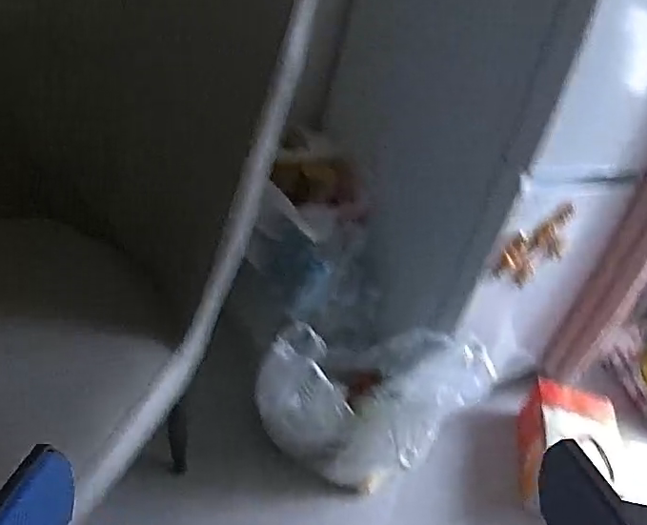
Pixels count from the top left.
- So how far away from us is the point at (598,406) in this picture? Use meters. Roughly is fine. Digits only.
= 1.16
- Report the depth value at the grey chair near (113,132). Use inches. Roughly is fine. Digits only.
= 26
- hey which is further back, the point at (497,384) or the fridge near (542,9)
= point at (497,384)
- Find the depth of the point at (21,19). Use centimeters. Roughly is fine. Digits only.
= 60
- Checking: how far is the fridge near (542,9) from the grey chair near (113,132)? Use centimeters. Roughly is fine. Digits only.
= 61
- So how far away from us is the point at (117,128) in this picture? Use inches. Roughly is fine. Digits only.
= 26
